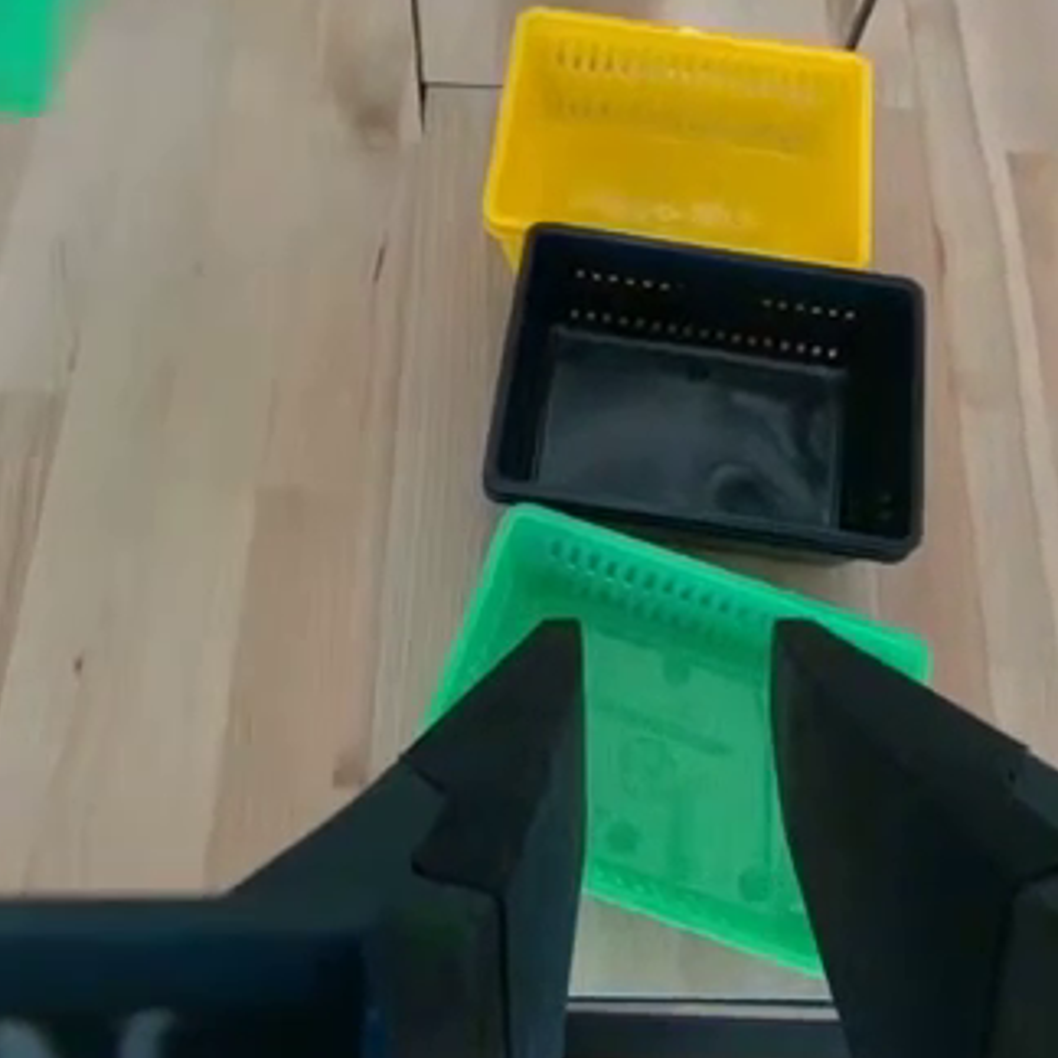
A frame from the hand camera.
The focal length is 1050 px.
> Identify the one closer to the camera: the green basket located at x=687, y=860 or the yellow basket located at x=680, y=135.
The green basket is closest.
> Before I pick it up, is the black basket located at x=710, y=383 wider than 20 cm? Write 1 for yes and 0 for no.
0
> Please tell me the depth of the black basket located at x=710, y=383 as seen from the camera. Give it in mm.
Roughly 451 mm.
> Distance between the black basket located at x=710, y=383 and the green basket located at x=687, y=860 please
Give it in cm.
~19.4 cm
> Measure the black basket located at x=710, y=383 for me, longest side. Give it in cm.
Looks like 15.6 cm.
